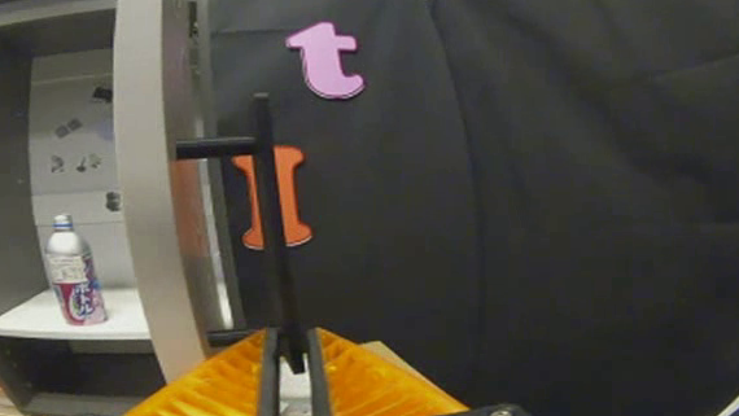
Need the closer of the spot at pixel (75,337) and the spot at pixel (296,84) to the camera.
Depth-wise, of the spot at pixel (75,337) and the spot at pixel (296,84), the nearer is the spot at pixel (75,337).
Which has more distance from the camera: the spot at pixel (16,43) or the spot at pixel (311,220)?
As for the spot at pixel (311,220) and the spot at pixel (16,43), the farther away is the spot at pixel (311,220).
How far does the camera sit from the spot at pixel (485,183)? A rough figure will do.
The spot at pixel (485,183) is at a depth of 114 centimeters.
Could you estimate how far the spot at pixel (372,12) is from the camera? A rough figure will do.
In this image, the depth of the spot at pixel (372,12) is roughly 110 centimeters.
